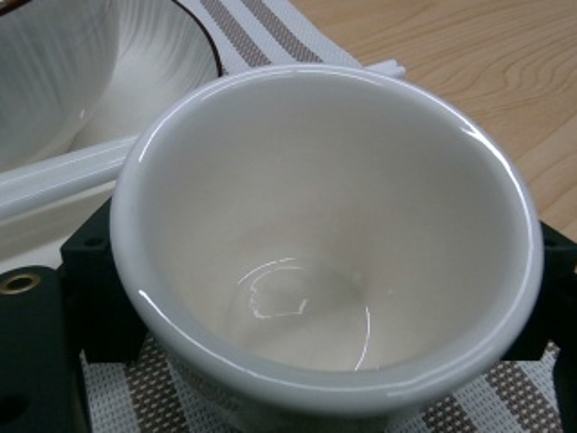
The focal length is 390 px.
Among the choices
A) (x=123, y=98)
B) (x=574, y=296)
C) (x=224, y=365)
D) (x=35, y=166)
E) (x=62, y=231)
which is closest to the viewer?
(x=224, y=365)

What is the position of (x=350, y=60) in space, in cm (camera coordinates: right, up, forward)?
(3.2, 8.0, 20.0)

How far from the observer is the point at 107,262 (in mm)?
71

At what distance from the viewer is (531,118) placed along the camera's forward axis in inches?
7.16

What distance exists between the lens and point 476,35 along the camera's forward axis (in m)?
0.223

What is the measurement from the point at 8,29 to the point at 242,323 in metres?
0.086

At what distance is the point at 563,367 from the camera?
2.98 inches

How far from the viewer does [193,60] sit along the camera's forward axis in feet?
0.496

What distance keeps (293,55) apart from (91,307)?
0.542 ft

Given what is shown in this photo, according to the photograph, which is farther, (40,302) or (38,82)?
(38,82)

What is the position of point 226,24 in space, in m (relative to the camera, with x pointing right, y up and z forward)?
(-0.034, 0.106, 0.214)

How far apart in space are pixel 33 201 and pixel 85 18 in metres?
0.047

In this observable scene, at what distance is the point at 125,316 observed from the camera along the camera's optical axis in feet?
0.253

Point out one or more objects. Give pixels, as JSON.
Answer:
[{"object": "empty cup", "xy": [327, 244]}]

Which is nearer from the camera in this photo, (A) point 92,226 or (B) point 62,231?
(A) point 92,226

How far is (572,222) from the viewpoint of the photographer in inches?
5.80

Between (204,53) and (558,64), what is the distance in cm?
18.6

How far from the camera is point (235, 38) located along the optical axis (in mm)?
206
